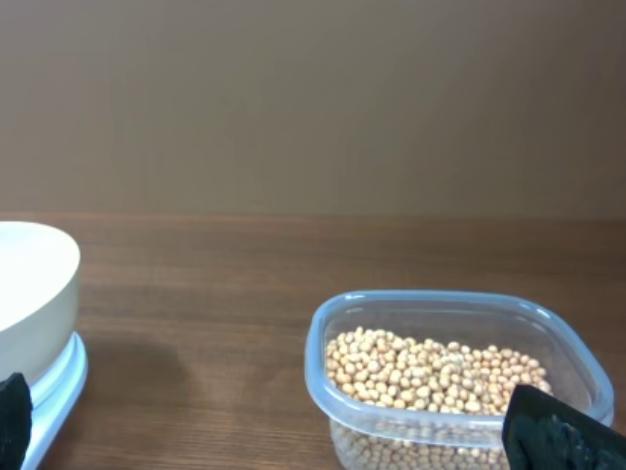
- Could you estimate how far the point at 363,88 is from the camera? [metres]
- approximately 0.569 m
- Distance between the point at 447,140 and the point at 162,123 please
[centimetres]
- approximately 34.4 cm
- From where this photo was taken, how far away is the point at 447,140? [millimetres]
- approximately 596 mm
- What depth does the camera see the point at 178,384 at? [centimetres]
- approximately 36.0 cm
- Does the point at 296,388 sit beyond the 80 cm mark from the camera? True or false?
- false
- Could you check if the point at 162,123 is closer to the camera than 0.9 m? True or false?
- true
